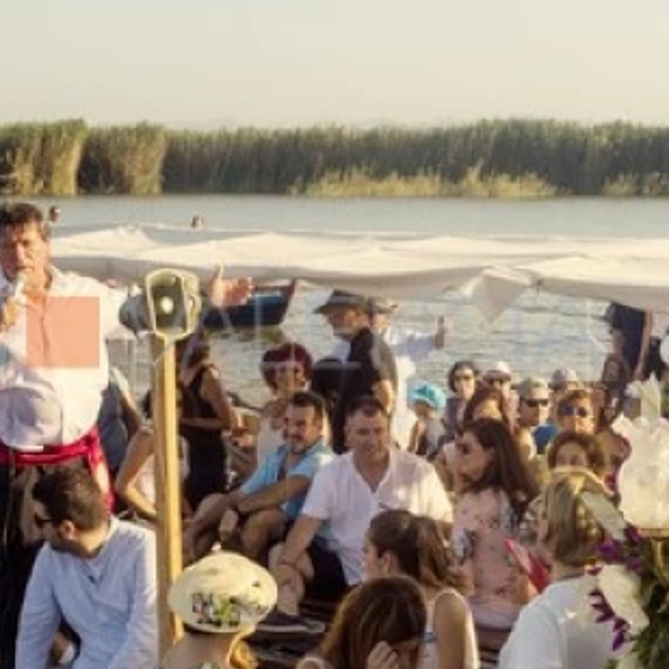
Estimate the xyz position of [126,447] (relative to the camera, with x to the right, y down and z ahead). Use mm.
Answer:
(-1266, 684, 11029)

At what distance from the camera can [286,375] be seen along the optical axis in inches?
440

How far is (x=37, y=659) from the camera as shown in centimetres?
669

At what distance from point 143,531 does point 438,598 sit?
1.40 metres

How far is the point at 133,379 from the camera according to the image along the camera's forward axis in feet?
51.6

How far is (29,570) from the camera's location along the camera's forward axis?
24.7 feet

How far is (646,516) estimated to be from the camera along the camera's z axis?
145 inches

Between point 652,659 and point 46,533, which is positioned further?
point 46,533

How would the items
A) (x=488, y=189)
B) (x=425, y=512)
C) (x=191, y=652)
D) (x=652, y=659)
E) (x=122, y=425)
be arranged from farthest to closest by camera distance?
(x=488, y=189) → (x=122, y=425) → (x=425, y=512) → (x=191, y=652) → (x=652, y=659)

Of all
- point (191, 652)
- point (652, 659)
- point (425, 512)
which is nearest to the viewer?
point (652, 659)

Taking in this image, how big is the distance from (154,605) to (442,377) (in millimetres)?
17405

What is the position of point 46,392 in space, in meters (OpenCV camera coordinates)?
(-1.19, 0.24, 7.46)

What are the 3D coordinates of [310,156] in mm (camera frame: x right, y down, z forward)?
(-756, -5430, 56623)

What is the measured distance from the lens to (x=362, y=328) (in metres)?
11.3

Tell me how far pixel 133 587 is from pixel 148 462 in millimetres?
3780

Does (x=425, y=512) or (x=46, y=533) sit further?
(x=425, y=512)

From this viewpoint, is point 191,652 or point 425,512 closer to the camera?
point 191,652

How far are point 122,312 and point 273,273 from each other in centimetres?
556

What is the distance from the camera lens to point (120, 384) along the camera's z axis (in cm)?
1166

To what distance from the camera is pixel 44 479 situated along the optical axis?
6558mm

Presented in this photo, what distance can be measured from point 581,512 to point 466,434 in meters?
3.49

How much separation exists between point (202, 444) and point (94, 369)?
3904mm

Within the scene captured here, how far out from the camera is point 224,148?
56583mm
